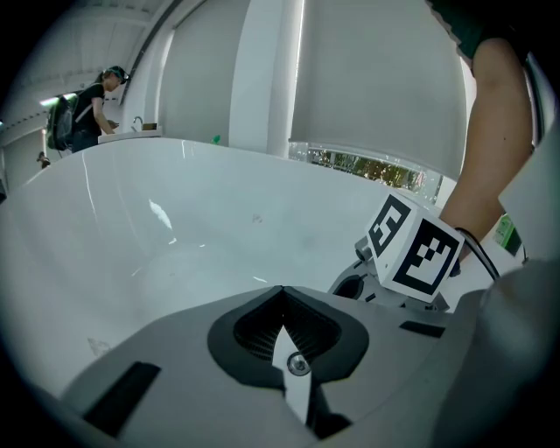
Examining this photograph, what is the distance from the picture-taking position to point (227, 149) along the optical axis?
1.446 ft

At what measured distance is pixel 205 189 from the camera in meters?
0.51

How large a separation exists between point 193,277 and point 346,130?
83.9 centimetres

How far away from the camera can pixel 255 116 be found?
1.323ft

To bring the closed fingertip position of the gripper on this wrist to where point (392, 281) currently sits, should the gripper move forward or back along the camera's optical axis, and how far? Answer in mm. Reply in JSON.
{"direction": "back", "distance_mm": 32}

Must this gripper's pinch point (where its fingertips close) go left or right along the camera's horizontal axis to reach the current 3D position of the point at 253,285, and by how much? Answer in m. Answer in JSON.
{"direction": "left", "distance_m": 0.110}

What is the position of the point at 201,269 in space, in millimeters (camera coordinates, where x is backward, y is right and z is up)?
(-479, -326, -189)

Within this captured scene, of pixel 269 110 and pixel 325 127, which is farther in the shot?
pixel 325 127

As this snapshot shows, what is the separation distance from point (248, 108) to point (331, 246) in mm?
576

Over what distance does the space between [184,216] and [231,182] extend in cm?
31.1

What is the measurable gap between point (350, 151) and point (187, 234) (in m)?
0.82

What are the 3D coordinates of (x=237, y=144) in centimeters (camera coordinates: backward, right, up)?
(-47.7, -17.7, 32.5)

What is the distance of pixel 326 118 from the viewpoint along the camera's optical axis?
43.8cm

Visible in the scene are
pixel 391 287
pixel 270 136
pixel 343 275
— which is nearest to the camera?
pixel 391 287

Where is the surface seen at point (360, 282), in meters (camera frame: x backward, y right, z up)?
(-0.142, 0.100, -0.073)

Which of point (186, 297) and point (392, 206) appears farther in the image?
point (186, 297)

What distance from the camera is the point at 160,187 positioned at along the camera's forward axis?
47.7 cm

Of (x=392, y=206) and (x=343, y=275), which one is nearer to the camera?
(x=392, y=206)

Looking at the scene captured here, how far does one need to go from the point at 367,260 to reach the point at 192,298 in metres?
0.53

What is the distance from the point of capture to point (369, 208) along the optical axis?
0.977ft

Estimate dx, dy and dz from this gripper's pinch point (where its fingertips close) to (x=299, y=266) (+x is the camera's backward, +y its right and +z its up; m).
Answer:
(-0.313, 0.054, -0.088)

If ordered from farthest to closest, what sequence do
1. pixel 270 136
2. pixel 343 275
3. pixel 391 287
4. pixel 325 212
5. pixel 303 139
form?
1. pixel 303 139
2. pixel 270 136
3. pixel 325 212
4. pixel 343 275
5. pixel 391 287

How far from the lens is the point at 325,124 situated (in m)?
0.45

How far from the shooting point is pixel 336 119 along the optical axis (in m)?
0.42

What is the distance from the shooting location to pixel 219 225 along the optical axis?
0.52 meters

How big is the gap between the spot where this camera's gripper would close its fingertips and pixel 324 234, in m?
0.29

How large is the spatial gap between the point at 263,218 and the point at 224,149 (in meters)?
0.32
